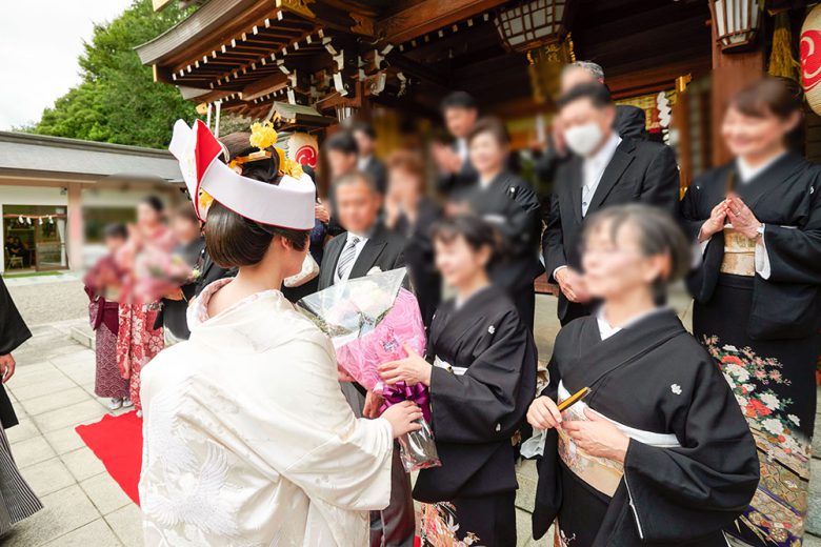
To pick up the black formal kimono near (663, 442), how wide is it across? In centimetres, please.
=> 56.7
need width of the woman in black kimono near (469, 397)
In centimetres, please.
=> 48.2
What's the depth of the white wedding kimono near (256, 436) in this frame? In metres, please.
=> 1.336
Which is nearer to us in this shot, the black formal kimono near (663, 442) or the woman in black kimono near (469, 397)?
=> black formal kimono
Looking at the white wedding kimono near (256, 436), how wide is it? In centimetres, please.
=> 66.9
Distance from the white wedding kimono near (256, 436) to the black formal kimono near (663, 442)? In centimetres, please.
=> 108.6
